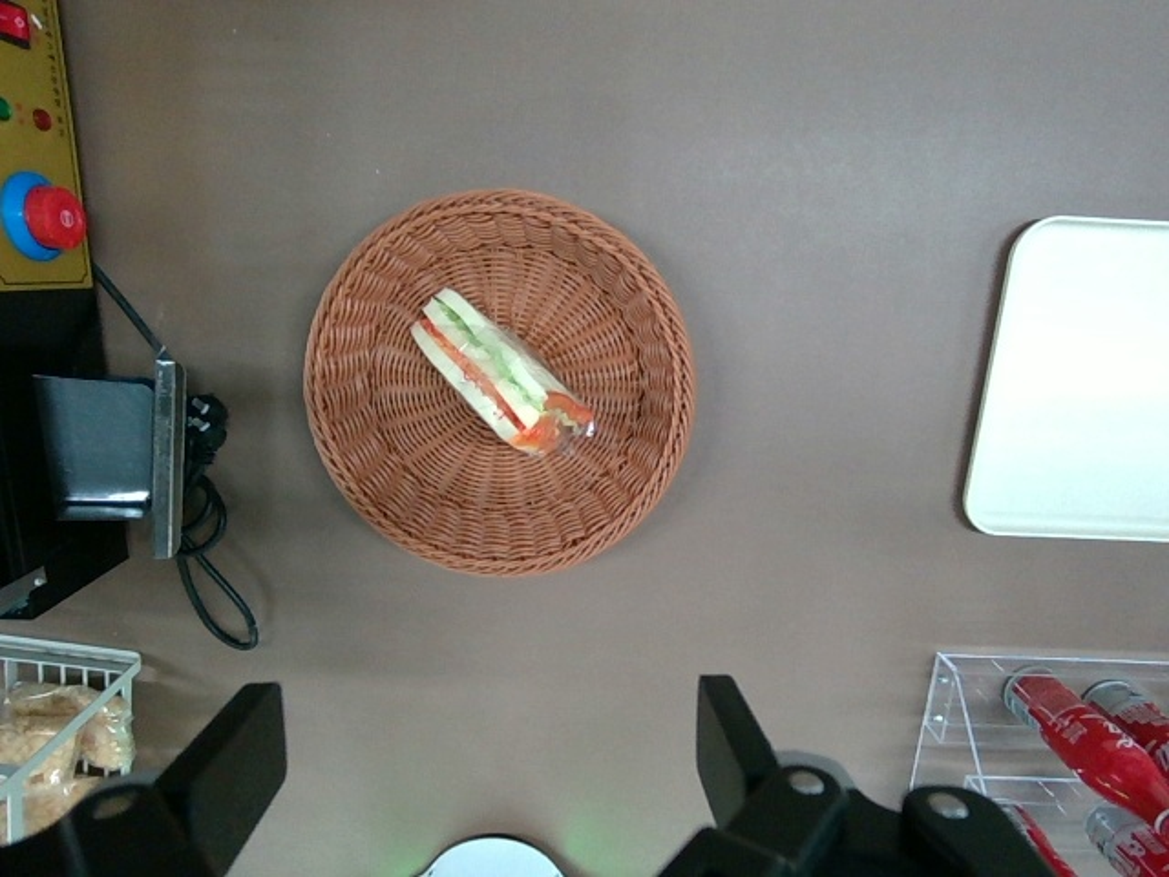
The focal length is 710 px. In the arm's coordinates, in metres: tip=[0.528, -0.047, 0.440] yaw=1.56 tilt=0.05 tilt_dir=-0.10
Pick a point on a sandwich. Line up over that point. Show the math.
Sandwich: pixel (503, 371)
Going straight down, the gripper lands at: (570, 423)
Error right in the image ≈ -0.045 m
Error up in the image ≈ 0.036 m
Image right, in the arm's axes = (cos(yaw), sin(yaw)) = (cos(1.56), sin(1.56)) = (0.011, 1.000)
Image up, in the arm's axes = (-sin(yaw), cos(yaw)) = (-1.000, 0.011)
Move = error right × image right + error up × image up = -0.045 × (0.011, 1.000) + 0.036 × (-1.000, 0.011) = (-0.036, -0.045) m
New position = tip + move = (0.528, -0.047) + (-0.036, -0.045) = (0.492, -0.092) m
Distance to move = √((-0.036)² + (-0.045)²) = 0.058 m
Lined up already (within 0.02 m)? 0.058 ≥ 0.02, so no
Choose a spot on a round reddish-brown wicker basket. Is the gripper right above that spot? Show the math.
Round reddish-brown wicker basket: pixel (377, 475)
Going straight down, the gripper lands at: (570, 423)
Error right in the image ≈ -0.158 m
Error up in the image ≈ -0.055 m
Image right, in the arm's axes = (cos(yaw), sin(yaw)) = (cos(1.56), sin(1.56)) = (0.011, 1.000)
Image up, in the arm's axes = (-sin(yaw), cos(yaw)) = (-1.000, 0.011)
Move = error right × image right + error up × image up = -0.158 × (0.011, 1.000) + (-0.055) × (-1.000, 0.011) = (0.053, -0.159) m
New position = tip + move = (0.528, -0.047) + (0.053, -0.159) = (0.581, -0.206) m
Distance to move = √(0.053² + (-0.159)²) = 0.168 m
Lined up (within 0.02 m)? 0.168 ≥ 0.02, so no
